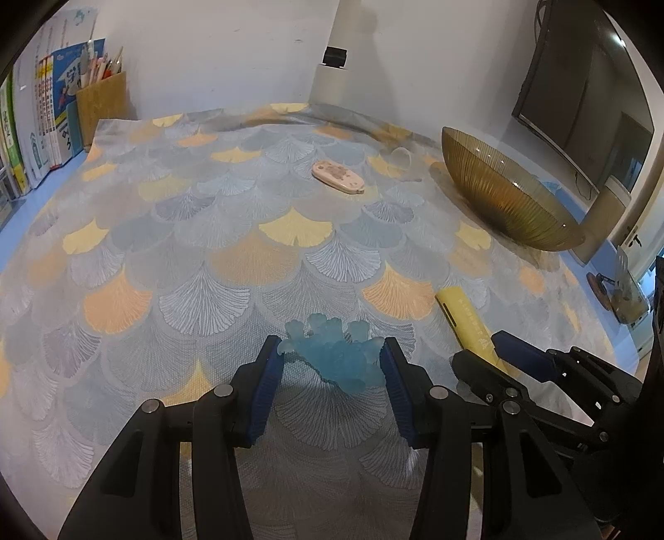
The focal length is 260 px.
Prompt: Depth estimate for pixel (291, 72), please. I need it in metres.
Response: 0.319 metres

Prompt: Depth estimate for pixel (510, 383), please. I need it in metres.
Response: 0.097 metres

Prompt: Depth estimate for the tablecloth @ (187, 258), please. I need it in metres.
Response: 0.151 metres

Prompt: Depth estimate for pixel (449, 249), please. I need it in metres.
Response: 0.218 metres

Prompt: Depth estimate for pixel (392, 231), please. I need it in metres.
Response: 0.215 metres

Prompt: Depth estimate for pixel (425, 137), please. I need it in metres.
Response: 0.401 metres

